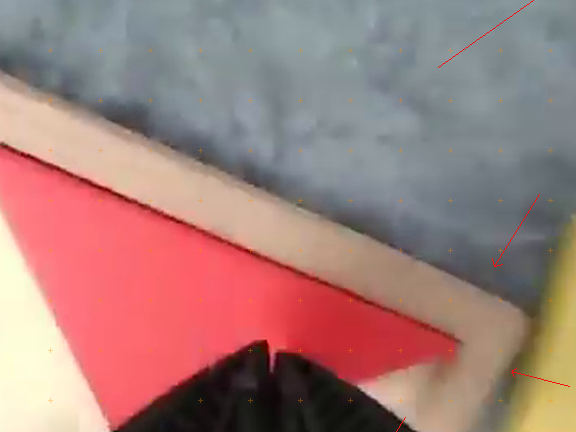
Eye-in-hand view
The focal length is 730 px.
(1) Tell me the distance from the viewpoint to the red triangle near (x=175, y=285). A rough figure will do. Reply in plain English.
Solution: Roughly 5 in.
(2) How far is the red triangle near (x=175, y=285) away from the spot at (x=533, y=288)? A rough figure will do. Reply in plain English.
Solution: Roughly 3 in in a straight line.
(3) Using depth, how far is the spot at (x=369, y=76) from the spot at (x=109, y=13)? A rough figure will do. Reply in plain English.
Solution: About 2 in apart.
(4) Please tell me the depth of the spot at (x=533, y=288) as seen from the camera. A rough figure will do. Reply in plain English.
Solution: The spot at (x=533, y=288) sits about 6 in away.
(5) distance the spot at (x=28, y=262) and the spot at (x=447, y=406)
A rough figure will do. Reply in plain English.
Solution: Best guess: 3 in.
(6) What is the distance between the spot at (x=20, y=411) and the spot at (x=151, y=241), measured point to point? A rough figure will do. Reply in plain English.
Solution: About 2 in apart.
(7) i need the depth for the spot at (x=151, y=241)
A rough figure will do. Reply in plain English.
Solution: Estimated at 5 in.
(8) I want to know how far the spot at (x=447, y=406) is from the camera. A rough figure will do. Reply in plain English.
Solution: Depth: 6 in.
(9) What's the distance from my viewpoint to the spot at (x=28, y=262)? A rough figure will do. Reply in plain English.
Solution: Looks like 5 in.
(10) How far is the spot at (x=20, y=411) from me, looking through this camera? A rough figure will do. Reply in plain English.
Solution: The spot at (x=20, y=411) sits about 6 in away.
